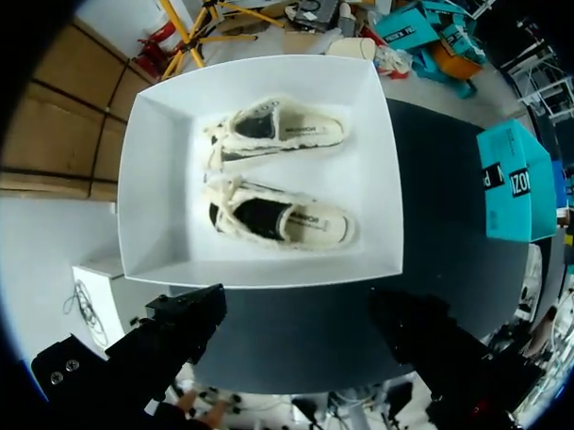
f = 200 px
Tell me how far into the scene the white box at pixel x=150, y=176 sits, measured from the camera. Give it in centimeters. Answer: The white box at pixel x=150, y=176 sits about 26.7 cm away.
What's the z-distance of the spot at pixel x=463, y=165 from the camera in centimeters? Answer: It's about 33.2 cm away.
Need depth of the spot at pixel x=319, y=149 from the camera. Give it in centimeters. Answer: Its depth is about 30.8 cm.
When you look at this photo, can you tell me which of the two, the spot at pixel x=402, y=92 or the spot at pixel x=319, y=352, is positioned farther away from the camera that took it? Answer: The spot at pixel x=402, y=92 is further.
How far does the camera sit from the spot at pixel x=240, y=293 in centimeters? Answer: About 34.5 cm.
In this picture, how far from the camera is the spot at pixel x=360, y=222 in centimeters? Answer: The camera is 33.5 cm from the spot at pixel x=360, y=222.
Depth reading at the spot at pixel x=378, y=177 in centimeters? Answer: I'd say 25.7 cm.
